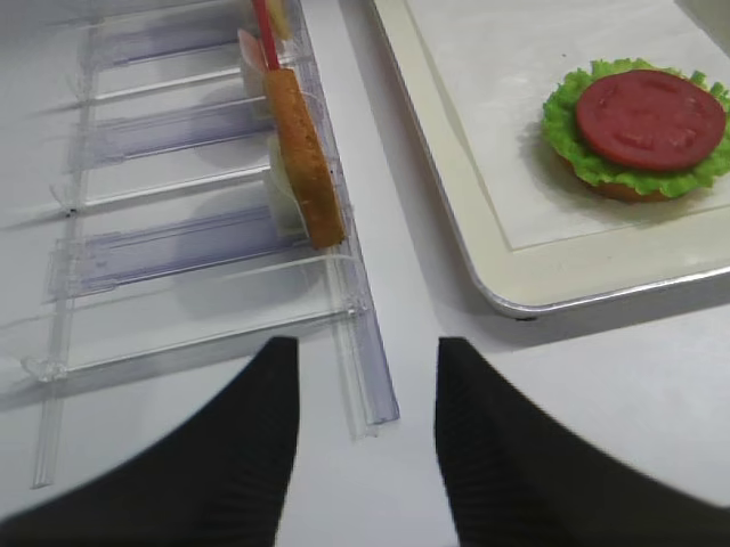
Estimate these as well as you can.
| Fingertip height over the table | 16.7cm |
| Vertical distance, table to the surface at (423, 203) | 0.0cm |
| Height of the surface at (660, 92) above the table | 3.0cm |
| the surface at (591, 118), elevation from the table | 3.0cm |
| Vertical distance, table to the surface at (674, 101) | 3.0cm |
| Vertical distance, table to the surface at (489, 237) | 0.0cm |
